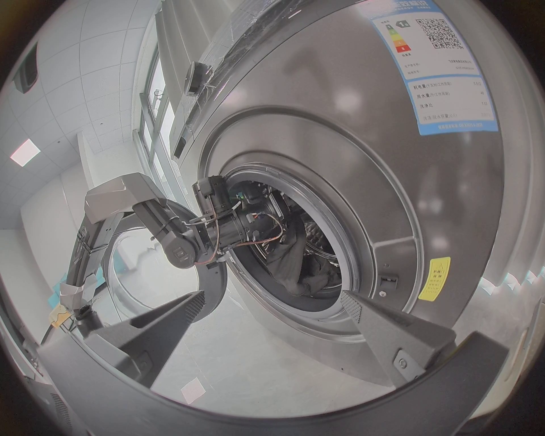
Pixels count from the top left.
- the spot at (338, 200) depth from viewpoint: 4.8 in
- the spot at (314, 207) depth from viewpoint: 5.7 in
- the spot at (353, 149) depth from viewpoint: 3.5 in
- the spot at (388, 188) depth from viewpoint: 3.4 in
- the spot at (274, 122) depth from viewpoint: 4.6 in
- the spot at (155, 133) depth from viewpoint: 72.7 in
